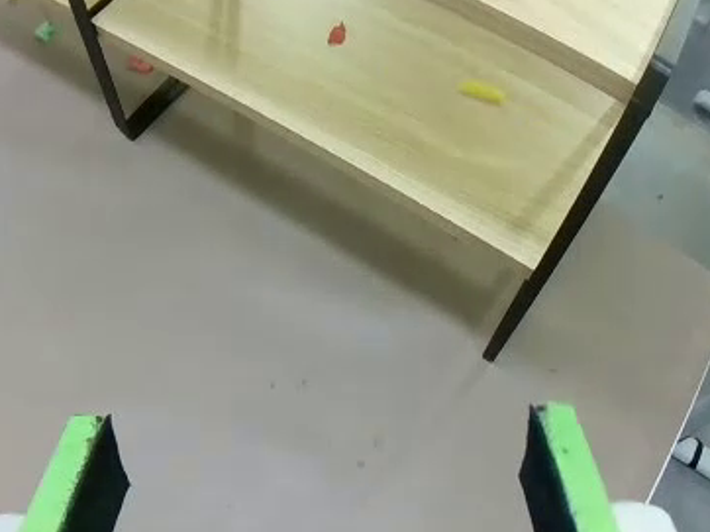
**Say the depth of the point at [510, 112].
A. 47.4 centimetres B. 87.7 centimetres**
A

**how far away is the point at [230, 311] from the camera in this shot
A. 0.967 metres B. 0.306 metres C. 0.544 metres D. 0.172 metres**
C

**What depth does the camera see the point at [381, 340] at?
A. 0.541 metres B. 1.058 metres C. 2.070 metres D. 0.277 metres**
A

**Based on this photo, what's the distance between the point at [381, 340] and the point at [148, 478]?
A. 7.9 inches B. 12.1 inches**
A

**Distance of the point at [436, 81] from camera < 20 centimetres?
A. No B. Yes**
A

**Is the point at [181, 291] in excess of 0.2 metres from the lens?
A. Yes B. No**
A

